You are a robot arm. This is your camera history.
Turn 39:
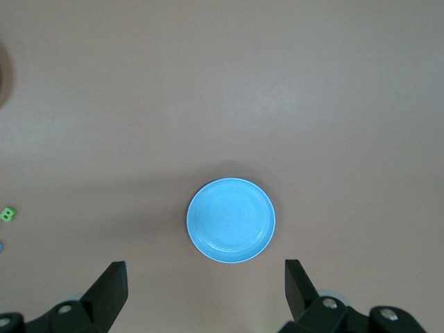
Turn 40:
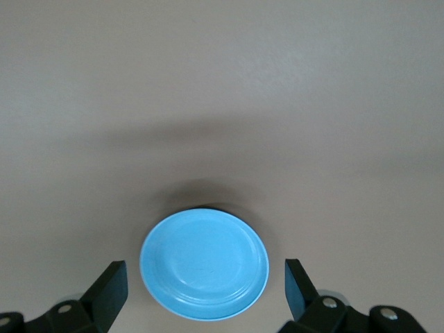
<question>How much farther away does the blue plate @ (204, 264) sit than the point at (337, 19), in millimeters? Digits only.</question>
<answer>93</answer>
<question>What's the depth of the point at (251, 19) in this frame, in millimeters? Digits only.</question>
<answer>342</answer>
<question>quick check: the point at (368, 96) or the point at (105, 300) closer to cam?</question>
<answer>point at (105, 300)</answer>
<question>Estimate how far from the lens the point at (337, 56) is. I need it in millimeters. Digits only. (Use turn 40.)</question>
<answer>349</answer>
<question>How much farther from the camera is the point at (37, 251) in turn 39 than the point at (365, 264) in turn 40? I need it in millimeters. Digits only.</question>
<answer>210</answer>
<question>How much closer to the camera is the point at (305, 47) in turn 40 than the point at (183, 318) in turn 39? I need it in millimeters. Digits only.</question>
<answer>307</answer>
